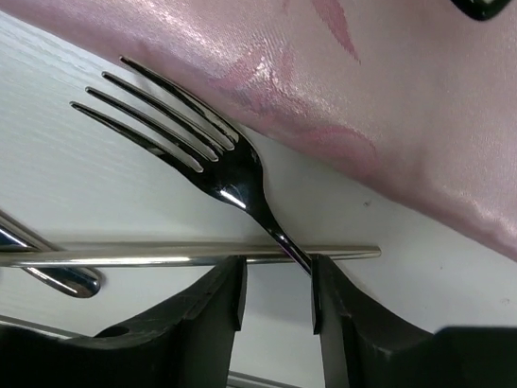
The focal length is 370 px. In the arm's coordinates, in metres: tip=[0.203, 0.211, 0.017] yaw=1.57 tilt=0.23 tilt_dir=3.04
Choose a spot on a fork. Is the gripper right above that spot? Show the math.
Fork: at (218, 176)
Where the gripper would land: (277, 251)
Error right in the image ≈ -0.020 m
Error up in the image ≈ 0.038 m
Image right, in the arm's axes = (cos(yaw), sin(yaw)) = (cos(1.57), sin(1.57)) = (0.001, 1.000)
Image up, in the arm's axes = (-sin(yaw), cos(yaw)) = (-1.000, 0.001)
Move = error right × image right + error up × image up = -0.020 × (0.001, 1.000) + 0.038 × (-1.000, 0.001) = (-0.038, -0.020) m
Goal = tip + move = (0.203, 0.211) + (-0.038, -0.020) = (0.165, 0.191) m
Length of the move = √((-0.038)² + (-0.020)²) = 0.043 m
Lined up (within 0.02 m)? 0.043 ≥ 0.02, so no
